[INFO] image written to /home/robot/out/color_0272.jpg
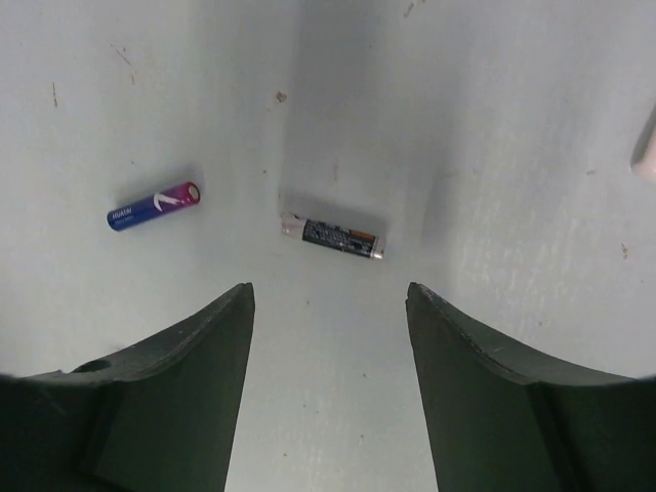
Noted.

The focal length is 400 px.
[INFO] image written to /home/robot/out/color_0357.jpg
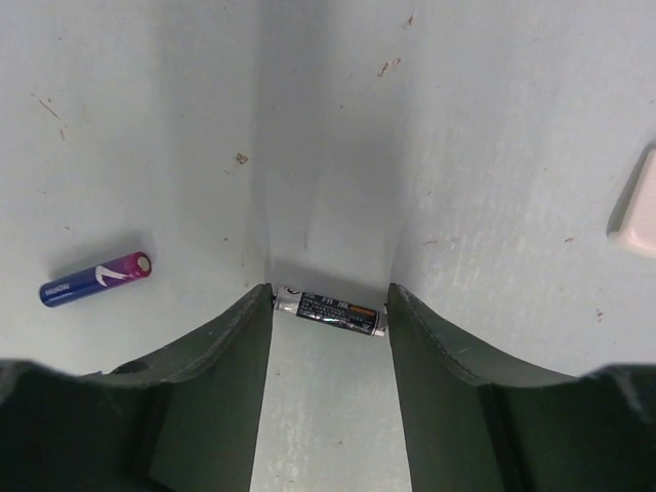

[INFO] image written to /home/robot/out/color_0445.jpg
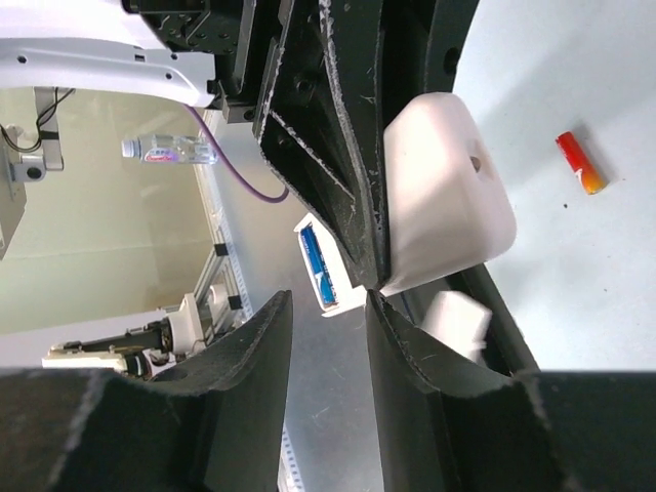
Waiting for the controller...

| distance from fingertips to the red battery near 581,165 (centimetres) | 20 |
